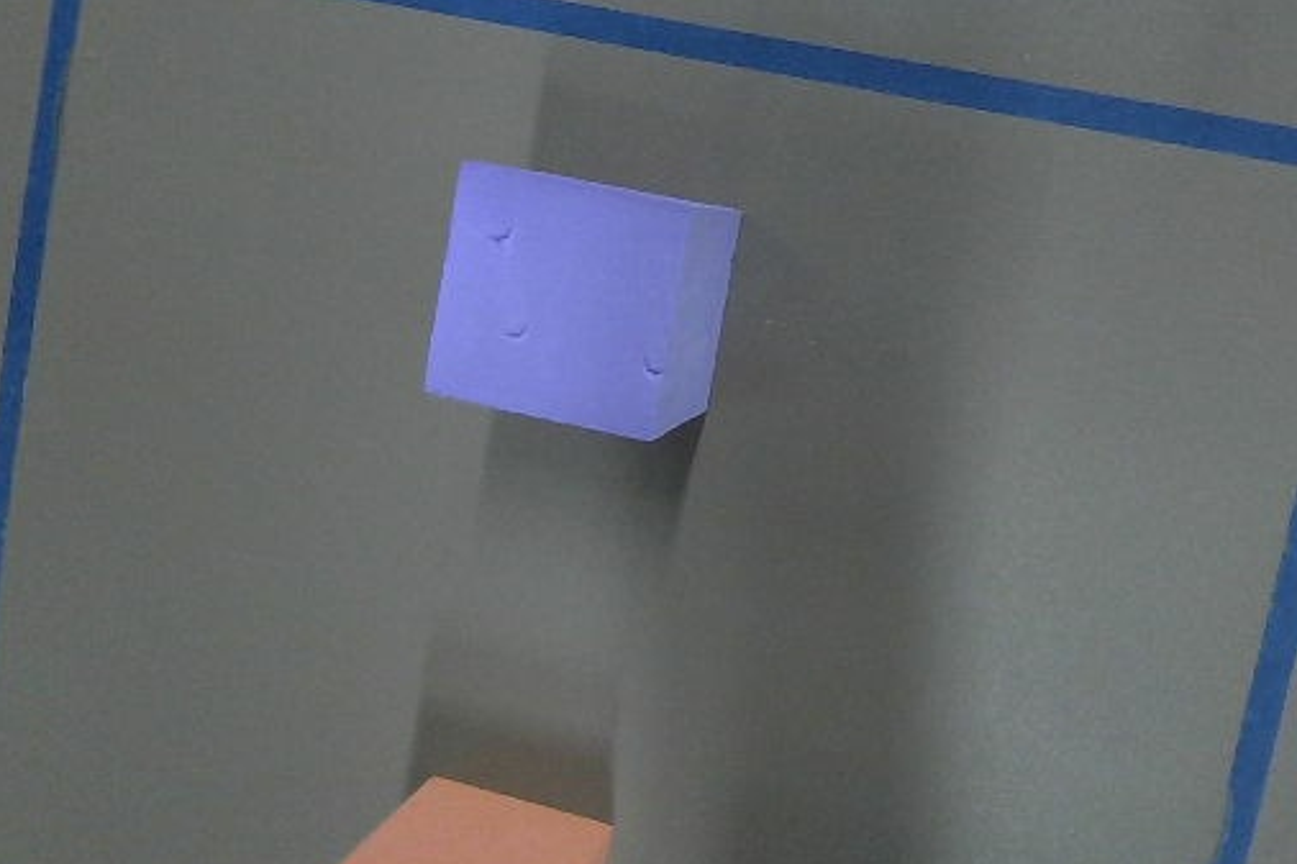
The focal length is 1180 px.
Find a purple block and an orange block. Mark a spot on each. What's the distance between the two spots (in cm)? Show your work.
Purple block: pixel (583, 296), depth: about 29.5 cm
Orange block: pixel (467, 860), depth: about 33.4 cm
Offset in the image plane: about 16.4 cm
Depth offset = 33.4 - 29.5 = 3.9 cm
Distance = sqrt(offset in the image plane^2 + depth offset^2) = sqrt(16.4^2 + 3.9^2) = 16.9 cm
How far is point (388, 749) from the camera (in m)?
0.376
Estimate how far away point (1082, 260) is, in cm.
33.5
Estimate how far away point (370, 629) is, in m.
0.374
